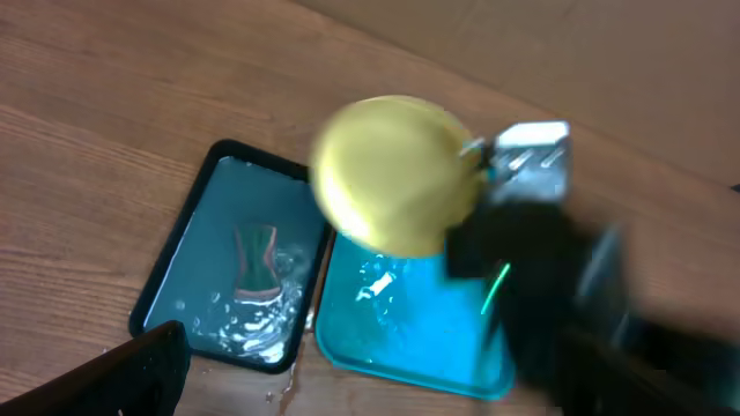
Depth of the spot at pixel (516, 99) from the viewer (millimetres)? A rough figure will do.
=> 776
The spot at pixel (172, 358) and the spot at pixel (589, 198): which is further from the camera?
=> spot at pixel (589, 198)
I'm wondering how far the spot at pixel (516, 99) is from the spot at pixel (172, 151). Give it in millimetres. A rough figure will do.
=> 647
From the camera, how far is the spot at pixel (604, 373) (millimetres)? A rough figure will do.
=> 75
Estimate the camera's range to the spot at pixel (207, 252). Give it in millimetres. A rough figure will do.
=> 479
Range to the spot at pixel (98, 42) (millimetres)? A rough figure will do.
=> 534
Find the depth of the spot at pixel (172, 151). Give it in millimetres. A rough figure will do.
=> 512
